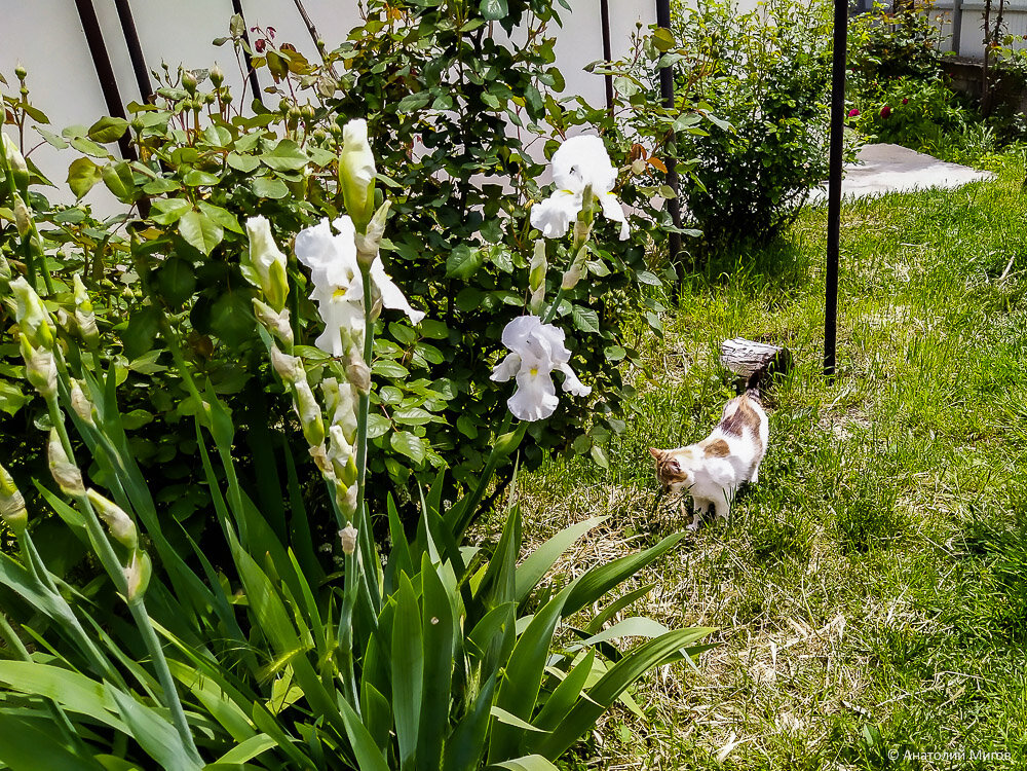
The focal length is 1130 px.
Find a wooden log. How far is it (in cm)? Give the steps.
Pixel: (754, 358)
Opposite edges: (720, 353), (791, 364)
Size in pixels = sqrt((791 - 720)**2 + (364 - 353)**2) = 72 px
Real size ~ 22.5 cm
Distance from the camera = focal length * real size / size in pixels = 1130 * 22.5 / 72 = 353.1 cm
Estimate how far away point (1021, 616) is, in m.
2.697
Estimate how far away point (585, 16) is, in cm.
463.5
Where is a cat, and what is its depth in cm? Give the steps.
Pixel: (719, 457)
Opposite edges: (682, 511), (762, 404)
Size in pixels = sqrt((762 - 682)**2 + (511 - 404)**2) = 134 px
Real size ~ 36.6 cm
Distance from the camera = focal length * real size / size in pixels = 1130 * 36.6 / 134 = 308.6 cm
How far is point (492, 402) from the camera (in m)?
2.669
